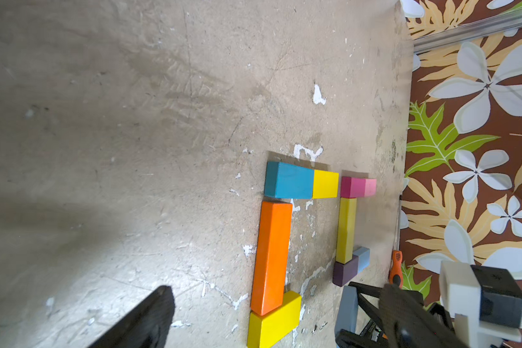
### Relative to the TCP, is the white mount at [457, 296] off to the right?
Yes.

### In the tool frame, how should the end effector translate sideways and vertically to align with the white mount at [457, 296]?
The in-plane displacement from the gripper axis to the white mount at [457, 296] amounts to 13.8 cm to the right and 6.7 cm down.

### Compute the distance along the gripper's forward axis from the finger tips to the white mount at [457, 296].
In the gripper's forward direction, the gap from the tips to the white mount at [457, 296] measures 4.8 cm.

